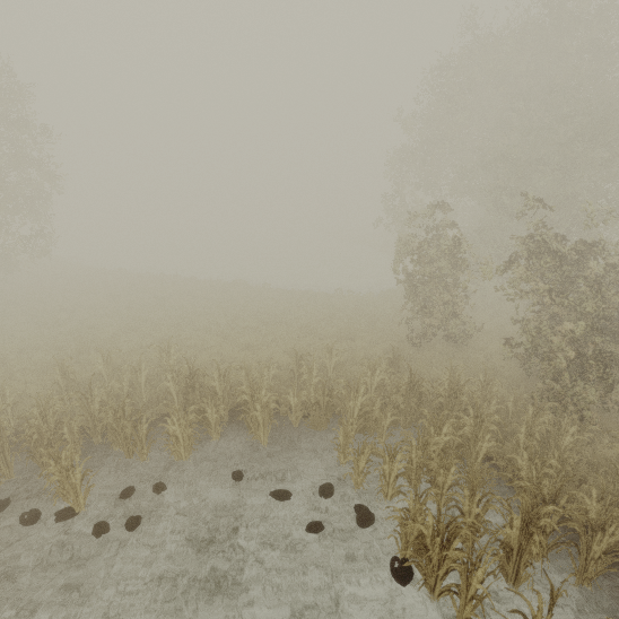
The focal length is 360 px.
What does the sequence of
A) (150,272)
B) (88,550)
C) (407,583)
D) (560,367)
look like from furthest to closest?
(150,272) > (560,367) > (88,550) > (407,583)

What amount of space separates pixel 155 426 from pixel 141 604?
16.5 feet

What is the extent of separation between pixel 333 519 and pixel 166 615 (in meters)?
3.47

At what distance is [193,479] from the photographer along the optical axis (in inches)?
331

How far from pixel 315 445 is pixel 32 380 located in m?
10.1

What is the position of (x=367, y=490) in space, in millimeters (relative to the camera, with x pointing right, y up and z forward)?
(1332, -4213, 8310)

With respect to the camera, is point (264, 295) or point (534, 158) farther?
point (264, 295)

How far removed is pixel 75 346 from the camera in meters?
14.0

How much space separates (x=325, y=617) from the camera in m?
5.75

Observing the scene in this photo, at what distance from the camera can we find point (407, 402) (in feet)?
33.5

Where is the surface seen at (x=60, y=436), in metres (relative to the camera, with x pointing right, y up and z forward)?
(-6.69, -3.42, 9.25)

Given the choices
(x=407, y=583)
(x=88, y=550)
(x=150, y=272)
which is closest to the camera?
(x=407, y=583)

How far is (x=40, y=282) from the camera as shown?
85.5 ft

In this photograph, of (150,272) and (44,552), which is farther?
(150,272)

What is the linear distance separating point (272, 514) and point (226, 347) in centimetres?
802

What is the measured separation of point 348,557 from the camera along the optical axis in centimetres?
675

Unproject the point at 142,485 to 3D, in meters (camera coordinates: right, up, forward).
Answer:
(-3.92, -4.13, 8.16)

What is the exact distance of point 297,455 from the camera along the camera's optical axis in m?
9.32

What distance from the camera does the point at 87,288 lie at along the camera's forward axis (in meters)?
24.0

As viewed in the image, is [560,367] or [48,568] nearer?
[48,568]
